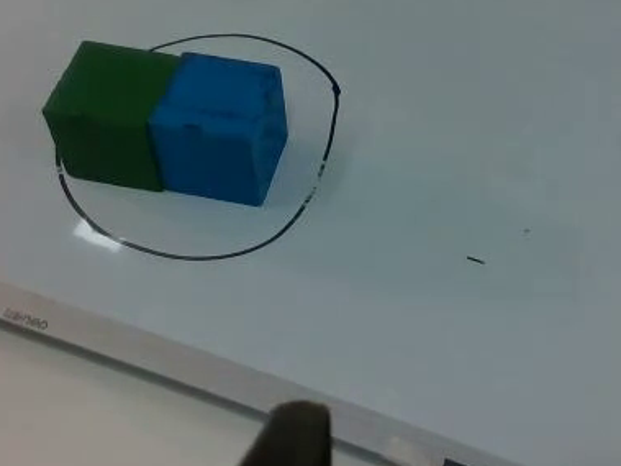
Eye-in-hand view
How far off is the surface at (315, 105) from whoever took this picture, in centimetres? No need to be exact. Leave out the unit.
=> 54
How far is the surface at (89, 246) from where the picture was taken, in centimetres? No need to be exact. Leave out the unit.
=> 49
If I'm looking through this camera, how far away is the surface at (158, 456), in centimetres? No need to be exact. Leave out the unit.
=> 42
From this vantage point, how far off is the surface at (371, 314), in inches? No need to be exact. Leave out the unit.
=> 18
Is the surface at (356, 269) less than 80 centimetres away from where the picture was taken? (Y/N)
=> Y.
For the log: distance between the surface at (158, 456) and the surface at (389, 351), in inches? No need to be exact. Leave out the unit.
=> 4
